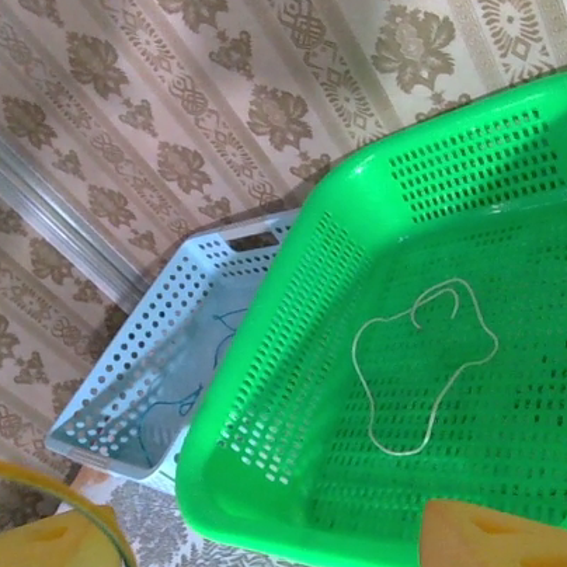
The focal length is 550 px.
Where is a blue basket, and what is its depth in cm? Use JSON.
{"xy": [141, 395], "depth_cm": 62.0}
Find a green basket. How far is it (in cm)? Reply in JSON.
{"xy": [274, 452], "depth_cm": 41.0}
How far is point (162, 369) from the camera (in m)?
0.640
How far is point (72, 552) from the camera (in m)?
0.075
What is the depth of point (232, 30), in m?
0.474
